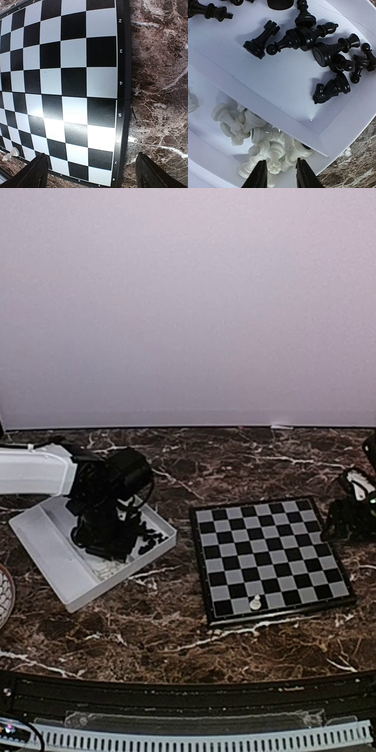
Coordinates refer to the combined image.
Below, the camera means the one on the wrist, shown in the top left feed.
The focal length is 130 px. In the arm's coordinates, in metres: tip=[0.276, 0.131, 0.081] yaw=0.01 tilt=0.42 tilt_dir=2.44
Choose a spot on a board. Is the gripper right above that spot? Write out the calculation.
Board: pixel (63, 78)
Spot straight below the gripper: (107, 132)
Error right in the picture ≈ -0.051 m
Error up in the picture ≈ 0.060 m
Picture right, in the arm's axes = (cos(yaw), sin(yaw)) = (cos(0.01), sin(0.01)) = (1.000, 0.010)
Picture up, in the arm's axes = (-sin(yaw), cos(yaw)) = (-0.010, 1.000)
Move = error right * picture right + error up * picture up = -0.051 * (1.000, 0.010) + 0.060 * (-0.010, 1.000) = (-0.052, 0.059) m
Target = tip + move = (0.276, 0.131) + (-0.052, 0.059) = (0.224, 0.190) m
Length of the move = sqrt((-0.052)^2 + 0.059^2) = 0.079 m
Lined up (within 0.02 m)? 0.079 >= 0.02, so no
